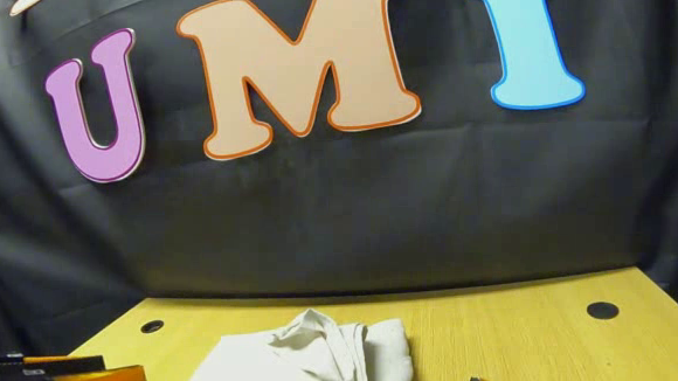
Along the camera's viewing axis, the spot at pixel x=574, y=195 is fifty-four centimetres out.
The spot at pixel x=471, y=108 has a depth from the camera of fifty-four centimetres.
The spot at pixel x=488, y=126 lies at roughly fifty-four centimetres from the camera.
